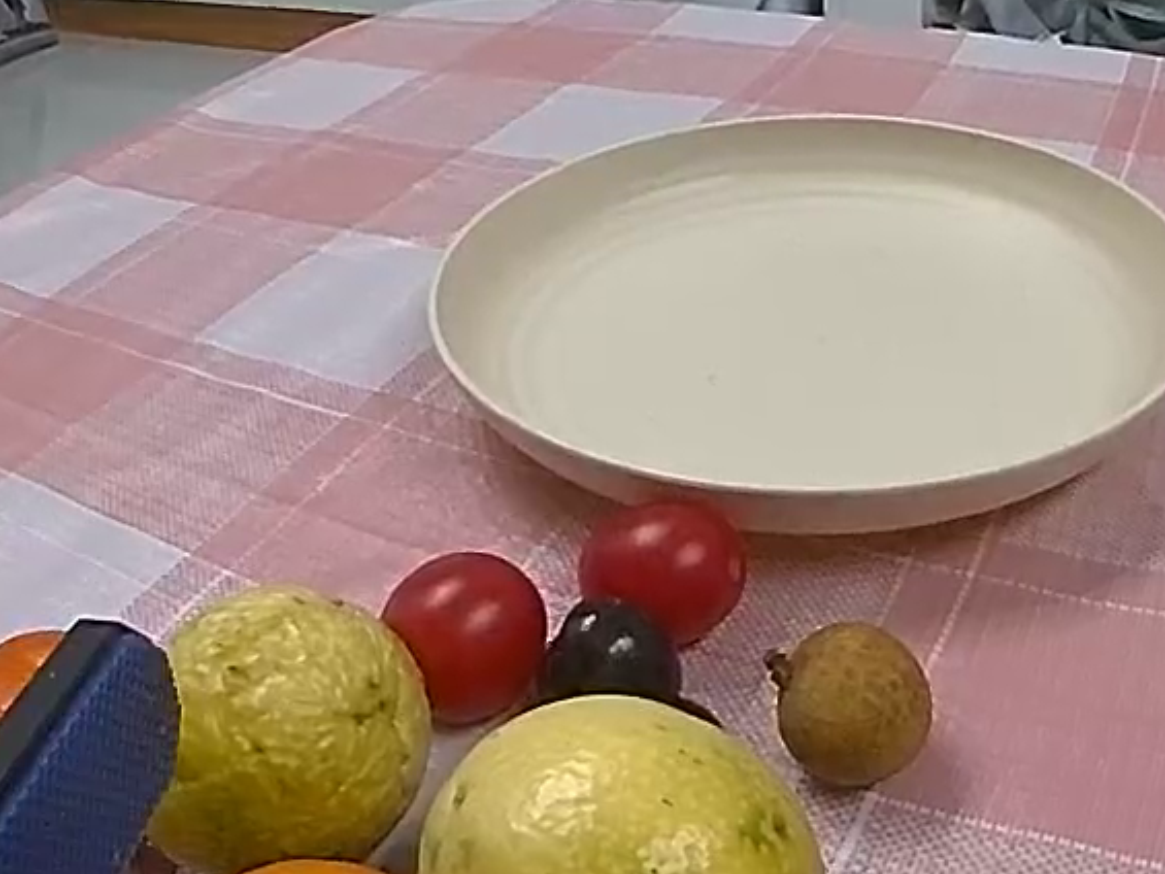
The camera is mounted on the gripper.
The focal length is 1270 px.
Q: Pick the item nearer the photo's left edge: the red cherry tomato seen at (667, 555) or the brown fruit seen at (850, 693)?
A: the red cherry tomato
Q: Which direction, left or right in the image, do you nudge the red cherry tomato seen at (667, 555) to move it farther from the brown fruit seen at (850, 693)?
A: left
